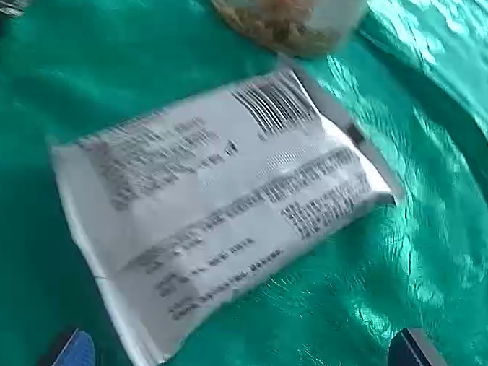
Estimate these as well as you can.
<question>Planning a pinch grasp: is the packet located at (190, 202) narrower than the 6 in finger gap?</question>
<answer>yes</answer>
